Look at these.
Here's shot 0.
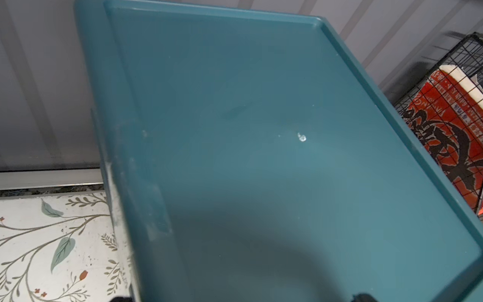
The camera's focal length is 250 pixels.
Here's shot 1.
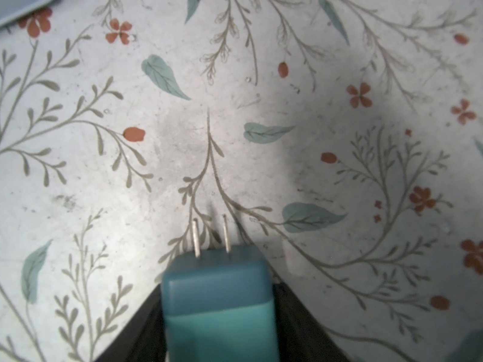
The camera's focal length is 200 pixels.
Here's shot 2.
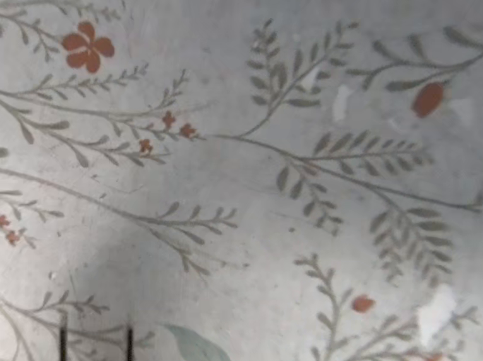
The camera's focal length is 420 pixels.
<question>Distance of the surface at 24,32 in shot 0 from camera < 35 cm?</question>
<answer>Yes.</answer>
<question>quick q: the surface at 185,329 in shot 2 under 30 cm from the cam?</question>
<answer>Yes.</answer>
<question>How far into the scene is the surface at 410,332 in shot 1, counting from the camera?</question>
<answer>The surface at 410,332 in shot 1 sits about 10.4 cm away.</answer>
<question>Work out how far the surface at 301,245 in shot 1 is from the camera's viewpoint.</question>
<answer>Roughly 10.3 cm from the viewpoint.</answer>
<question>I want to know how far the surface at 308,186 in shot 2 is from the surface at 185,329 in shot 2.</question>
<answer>Best guess: 5.6 cm.</answer>
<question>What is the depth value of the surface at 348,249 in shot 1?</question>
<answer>Approximately 10.5 cm.</answer>
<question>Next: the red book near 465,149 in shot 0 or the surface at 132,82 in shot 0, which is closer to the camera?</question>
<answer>That would be the surface at 132,82 in shot 0.</answer>
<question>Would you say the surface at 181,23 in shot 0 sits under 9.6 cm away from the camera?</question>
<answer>No.</answer>
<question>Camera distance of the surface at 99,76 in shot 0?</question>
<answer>10.7 cm.</answer>
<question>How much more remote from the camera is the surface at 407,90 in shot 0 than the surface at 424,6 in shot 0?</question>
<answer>Roughly 10.4 cm farther from the camera.</answer>
